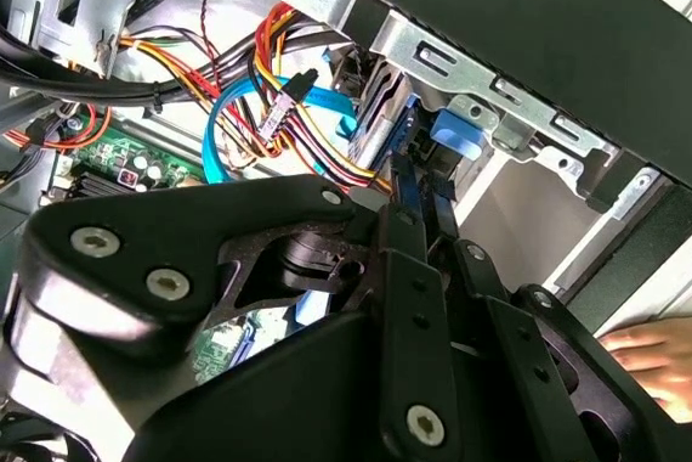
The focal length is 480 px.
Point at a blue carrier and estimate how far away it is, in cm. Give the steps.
Location: (455, 134)
Edges: (434, 121), (481, 147)
Size in the image = √((481 − 434)² + (147 − 121)²) = 54 px
Physical size ≈ 1.7 cm
Distance = focal length × physical size ÷ size in the image = 480 × 1.7 ÷ 54 = 15.1 cm
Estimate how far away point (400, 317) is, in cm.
8.2
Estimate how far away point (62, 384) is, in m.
0.07
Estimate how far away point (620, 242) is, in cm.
16.1
